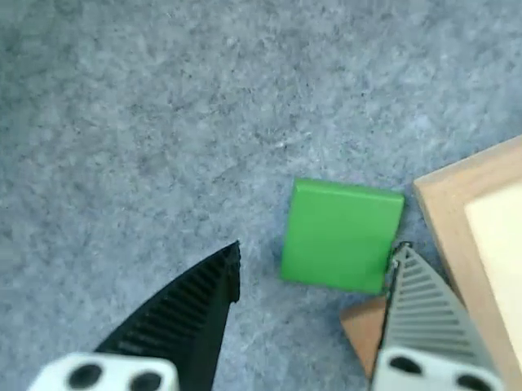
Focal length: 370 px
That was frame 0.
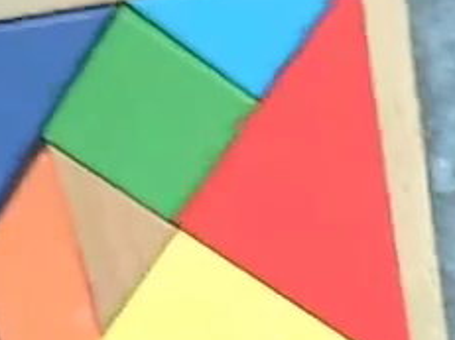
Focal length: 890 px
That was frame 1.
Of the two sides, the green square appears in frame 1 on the left.
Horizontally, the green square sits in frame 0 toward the right.
